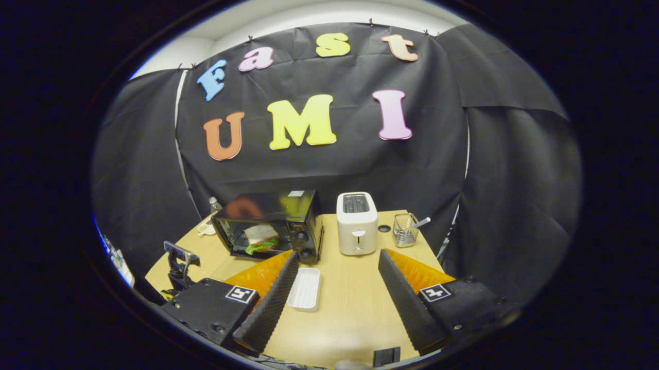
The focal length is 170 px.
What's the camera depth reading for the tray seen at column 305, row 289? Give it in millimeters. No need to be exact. around 340 mm
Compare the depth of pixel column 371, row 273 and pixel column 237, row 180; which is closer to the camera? pixel column 371, row 273
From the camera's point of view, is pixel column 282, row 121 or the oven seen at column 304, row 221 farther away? pixel column 282, row 121
